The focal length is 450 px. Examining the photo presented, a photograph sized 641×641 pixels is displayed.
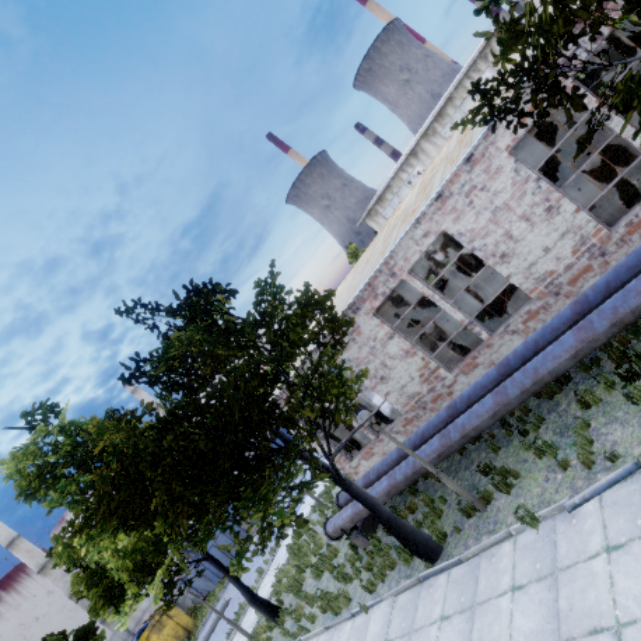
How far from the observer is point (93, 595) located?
14.8 meters

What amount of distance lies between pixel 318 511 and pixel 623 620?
18.2 metres

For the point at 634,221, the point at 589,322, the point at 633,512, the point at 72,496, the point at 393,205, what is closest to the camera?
the point at 633,512

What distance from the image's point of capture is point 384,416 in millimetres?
21020

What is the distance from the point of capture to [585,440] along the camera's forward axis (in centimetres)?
803

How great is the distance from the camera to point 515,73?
534 cm

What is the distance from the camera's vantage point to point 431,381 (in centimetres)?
1447

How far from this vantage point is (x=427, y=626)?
31.0 ft

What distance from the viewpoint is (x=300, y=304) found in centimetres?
1297

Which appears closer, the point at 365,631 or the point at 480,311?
the point at 365,631

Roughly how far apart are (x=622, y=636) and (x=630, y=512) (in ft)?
5.25

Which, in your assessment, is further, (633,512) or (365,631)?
(365,631)

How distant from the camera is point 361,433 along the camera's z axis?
1817cm

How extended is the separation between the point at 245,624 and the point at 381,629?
13.1 m

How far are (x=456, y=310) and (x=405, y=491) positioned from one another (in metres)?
6.12

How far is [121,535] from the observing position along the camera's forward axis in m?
17.7

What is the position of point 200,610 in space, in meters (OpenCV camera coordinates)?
(-7.50, 18.67, 32.61)

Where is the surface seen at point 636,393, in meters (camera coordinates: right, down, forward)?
(5.49, 1.26, 7.39)

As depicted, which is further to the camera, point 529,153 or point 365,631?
point 529,153

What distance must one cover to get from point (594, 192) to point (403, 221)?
8.21 meters

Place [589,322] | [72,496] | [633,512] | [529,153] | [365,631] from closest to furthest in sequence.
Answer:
[633,512], [589,322], [365,631], [72,496], [529,153]

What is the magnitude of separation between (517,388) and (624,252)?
14.5 ft

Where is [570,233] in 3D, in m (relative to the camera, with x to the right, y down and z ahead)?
(6.19, -2.18, 10.28)
